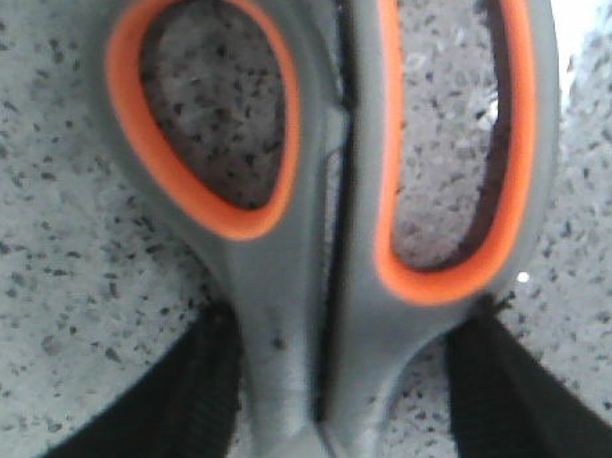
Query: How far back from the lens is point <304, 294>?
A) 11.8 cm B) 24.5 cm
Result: A
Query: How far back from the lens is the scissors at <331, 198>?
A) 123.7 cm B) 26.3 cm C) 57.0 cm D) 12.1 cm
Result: D
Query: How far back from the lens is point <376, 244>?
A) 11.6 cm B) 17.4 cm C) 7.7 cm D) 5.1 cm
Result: A
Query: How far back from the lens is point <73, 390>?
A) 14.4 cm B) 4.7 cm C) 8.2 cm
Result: A
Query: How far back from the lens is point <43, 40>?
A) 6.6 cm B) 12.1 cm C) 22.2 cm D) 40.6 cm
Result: B
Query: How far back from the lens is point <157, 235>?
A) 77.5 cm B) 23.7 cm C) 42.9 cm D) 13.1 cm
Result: D
